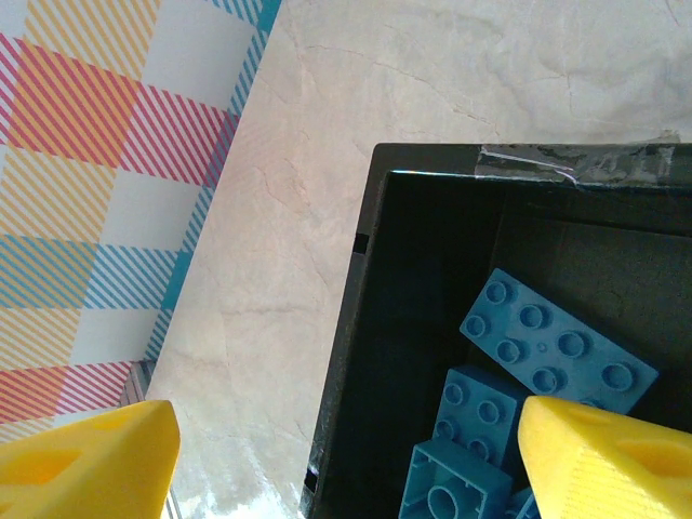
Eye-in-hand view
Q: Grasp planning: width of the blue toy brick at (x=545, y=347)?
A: 30 millimeters
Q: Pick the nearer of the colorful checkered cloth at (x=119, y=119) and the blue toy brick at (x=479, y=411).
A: the blue toy brick
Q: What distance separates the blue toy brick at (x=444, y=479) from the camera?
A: 157 millimeters
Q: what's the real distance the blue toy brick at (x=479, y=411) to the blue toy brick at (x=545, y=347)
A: 35 millimeters
